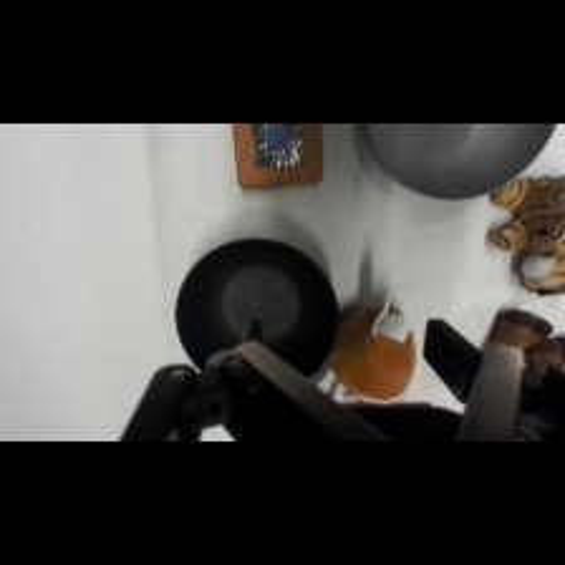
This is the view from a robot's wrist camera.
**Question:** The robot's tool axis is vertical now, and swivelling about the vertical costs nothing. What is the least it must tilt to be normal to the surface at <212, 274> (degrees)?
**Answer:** 64°

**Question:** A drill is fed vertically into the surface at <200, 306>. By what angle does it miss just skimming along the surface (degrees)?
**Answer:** 30°

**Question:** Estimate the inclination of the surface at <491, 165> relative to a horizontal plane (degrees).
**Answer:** 59°

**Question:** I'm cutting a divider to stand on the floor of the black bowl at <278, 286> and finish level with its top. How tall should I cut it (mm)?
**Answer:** 58 millimetres

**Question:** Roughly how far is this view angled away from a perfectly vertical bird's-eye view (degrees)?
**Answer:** 13°

